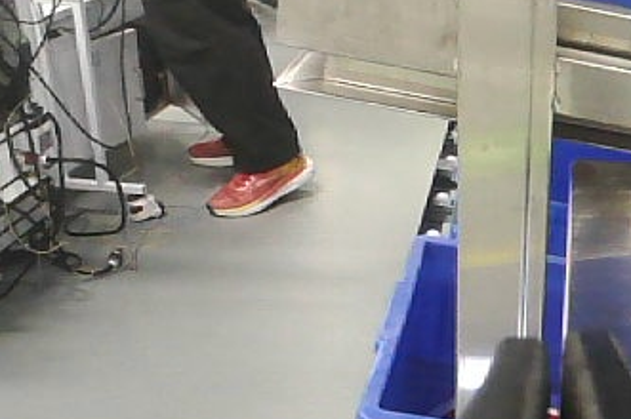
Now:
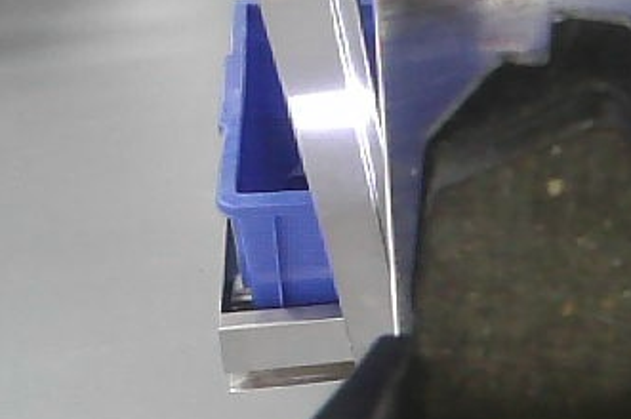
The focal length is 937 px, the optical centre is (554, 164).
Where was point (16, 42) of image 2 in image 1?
[200, 271]
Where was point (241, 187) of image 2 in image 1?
[384, 404]
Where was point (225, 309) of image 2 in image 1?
out of view
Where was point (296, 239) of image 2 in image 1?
out of view
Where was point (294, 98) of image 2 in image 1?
[466, 302]
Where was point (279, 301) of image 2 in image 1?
out of view
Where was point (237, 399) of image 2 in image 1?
out of view
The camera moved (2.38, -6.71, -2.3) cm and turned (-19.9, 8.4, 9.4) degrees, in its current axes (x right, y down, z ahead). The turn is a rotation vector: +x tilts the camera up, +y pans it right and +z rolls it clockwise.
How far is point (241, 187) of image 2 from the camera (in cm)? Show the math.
Match in image 1: (384, 404)
Lens distortion: small
Without the rotation = (384, 404) rotated by (19.9, -8.4, -9.4) degrees = (260, 113)
Parallax in y = 113 - 187 = -74 px
Pixels from centre = 113 - 164 = -51 px
Depth = (focal length × move down - pixels from centre × move ahead) / parallax = (937 × (-6.71) - (-51) × (-2.3)) / (-74) = (-6287.27 - 117.3) / (-74) = -6404.57 / (-74) = 86.5 cm
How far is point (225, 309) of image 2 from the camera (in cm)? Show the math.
Match in image 1: out of view, so can't triangulate
Depth by eye ≈ 95.1 cm
